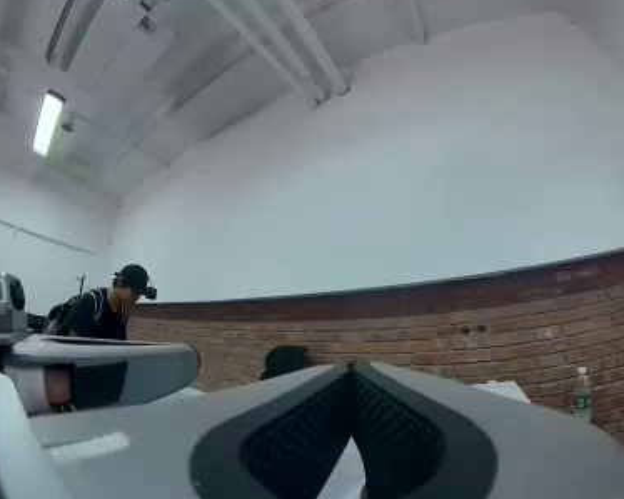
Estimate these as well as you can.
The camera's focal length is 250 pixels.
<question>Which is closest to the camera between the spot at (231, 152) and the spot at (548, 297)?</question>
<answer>spot at (548, 297)</answer>
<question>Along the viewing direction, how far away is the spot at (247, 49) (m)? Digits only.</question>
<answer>1.64</answer>
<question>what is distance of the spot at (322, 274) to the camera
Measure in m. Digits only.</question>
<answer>1.30</answer>
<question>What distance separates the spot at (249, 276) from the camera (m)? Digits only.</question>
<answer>1.60</answer>
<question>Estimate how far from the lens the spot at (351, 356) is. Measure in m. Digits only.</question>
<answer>1.23</answer>
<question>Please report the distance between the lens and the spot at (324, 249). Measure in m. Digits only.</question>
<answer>1.33</answer>
